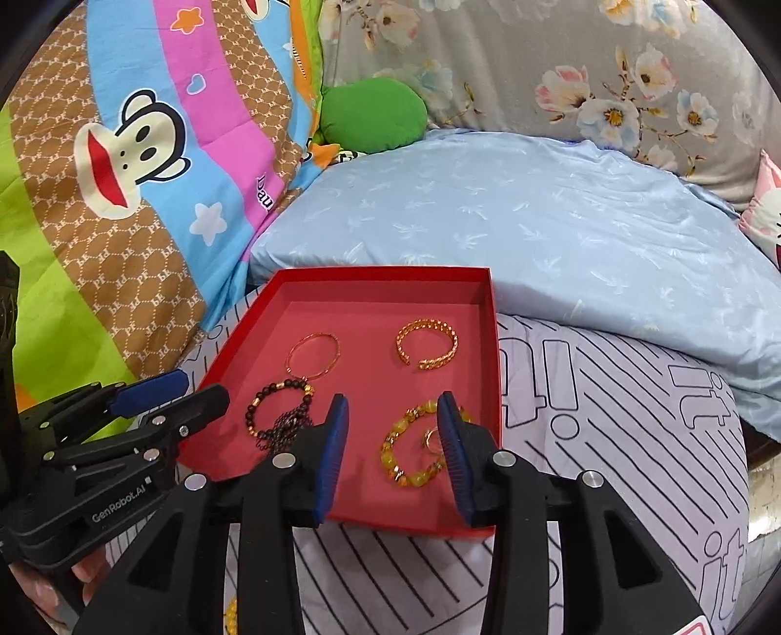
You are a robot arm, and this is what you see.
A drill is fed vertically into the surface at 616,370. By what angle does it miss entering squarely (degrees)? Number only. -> 0
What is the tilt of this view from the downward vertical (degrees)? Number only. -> 48
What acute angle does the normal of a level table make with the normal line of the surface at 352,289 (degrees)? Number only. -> 84
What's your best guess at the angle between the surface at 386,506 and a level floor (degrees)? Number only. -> 1
